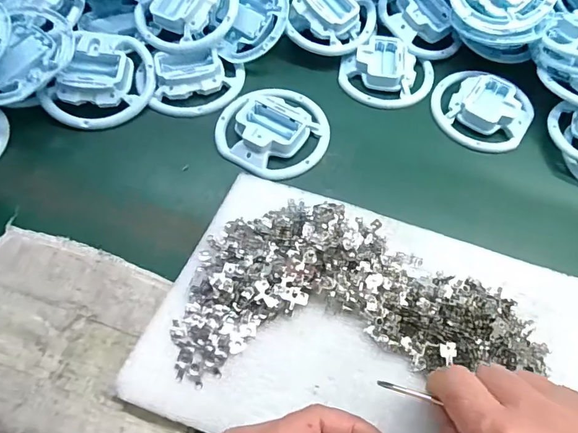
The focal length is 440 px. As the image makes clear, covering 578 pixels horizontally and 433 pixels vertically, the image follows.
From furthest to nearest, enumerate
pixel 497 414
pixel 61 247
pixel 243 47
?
pixel 243 47 > pixel 61 247 > pixel 497 414

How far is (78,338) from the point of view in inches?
13.06

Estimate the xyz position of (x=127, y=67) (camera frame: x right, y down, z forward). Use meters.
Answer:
(-0.150, -0.144, 0.427)

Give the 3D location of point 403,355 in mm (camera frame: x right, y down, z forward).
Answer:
(83, 98, 308)

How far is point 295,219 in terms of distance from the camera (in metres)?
0.345

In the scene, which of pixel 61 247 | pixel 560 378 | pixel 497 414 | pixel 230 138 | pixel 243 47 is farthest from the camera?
pixel 243 47

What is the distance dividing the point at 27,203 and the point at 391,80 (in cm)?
34.6

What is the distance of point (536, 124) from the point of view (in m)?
0.415

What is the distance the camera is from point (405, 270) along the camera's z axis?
333 mm

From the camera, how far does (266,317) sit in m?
0.316

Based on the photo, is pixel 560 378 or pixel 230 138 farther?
pixel 230 138

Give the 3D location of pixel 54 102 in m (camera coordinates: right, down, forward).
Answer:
(-0.214, -0.108, 0.429)

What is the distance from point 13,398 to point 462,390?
28.4cm

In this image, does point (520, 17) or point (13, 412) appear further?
point (520, 17)

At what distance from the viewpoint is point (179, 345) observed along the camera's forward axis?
0.312m

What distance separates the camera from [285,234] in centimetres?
33.6

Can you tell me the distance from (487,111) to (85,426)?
1.341 ft

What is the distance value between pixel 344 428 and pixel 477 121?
11.99 inches

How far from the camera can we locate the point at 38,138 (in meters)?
0.425

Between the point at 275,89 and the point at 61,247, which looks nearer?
the point at 61,247

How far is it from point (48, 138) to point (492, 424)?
0.420m

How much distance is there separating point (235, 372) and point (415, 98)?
12.06 inches

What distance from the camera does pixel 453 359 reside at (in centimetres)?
29.2
